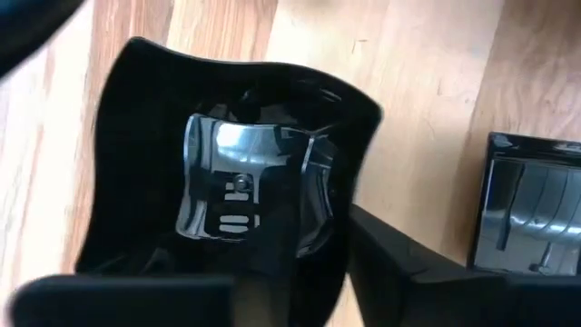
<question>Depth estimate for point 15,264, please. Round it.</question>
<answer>~14 centimetres</answer>
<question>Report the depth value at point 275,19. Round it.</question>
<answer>~12 centimetres</answer>
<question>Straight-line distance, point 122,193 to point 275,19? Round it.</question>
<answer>~10 centimetres</answer>
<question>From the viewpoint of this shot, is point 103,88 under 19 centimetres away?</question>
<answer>yep</answer>
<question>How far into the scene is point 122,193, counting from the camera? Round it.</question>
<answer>~13 centimetres</answer>
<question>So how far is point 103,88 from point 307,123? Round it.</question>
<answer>~9 centimetres</answer>
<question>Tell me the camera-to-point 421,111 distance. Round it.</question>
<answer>~12 centimetres</answer>
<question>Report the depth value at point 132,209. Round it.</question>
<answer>~13 centimetres</answer>
